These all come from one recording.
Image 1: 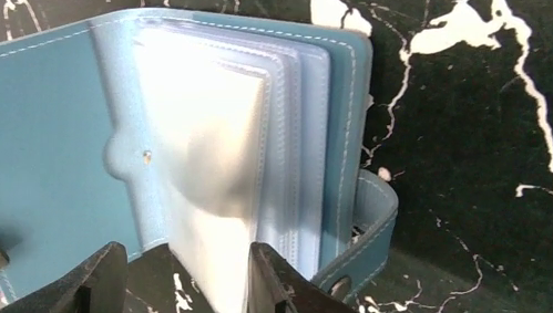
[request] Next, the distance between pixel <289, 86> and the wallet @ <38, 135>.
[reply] Approximately 9cm.
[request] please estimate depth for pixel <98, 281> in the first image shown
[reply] Approximately 10cm.
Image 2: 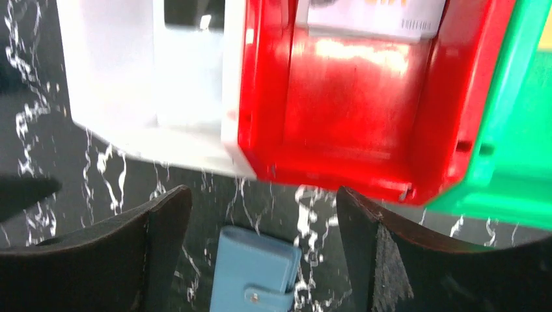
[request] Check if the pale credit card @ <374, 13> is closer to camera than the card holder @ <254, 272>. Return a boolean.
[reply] True
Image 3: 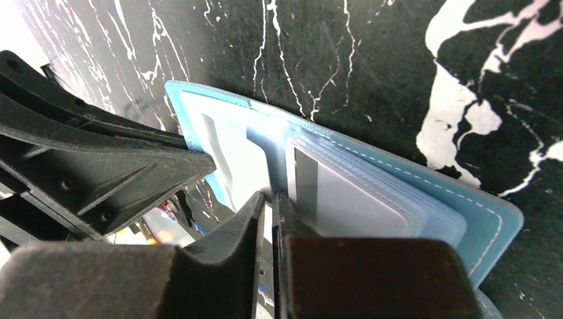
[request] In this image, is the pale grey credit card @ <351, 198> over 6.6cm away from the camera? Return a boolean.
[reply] True
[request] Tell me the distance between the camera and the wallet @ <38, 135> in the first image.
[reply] Approximately 15cm.
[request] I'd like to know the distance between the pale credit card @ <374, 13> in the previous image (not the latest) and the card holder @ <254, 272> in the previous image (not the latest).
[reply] Approximately 23cm.
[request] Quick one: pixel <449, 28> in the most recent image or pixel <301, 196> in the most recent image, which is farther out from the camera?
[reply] Pixel <301, 196> in the most recent image.
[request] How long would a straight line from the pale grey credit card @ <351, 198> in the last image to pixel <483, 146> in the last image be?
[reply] Approximately 4cm.
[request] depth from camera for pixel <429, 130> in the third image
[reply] Approximately 8cm.
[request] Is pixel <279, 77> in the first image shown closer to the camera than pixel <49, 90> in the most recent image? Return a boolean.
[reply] True
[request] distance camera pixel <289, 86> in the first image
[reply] Approximately 13cm.
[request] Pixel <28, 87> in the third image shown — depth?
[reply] Approximately 15cm.
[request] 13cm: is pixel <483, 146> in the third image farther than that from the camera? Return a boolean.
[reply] False
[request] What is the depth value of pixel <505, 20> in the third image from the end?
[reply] Approximately 11cm.
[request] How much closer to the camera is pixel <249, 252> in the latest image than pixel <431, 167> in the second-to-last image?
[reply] 7cm.
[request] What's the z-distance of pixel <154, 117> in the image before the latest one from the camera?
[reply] Approximately 26cm.
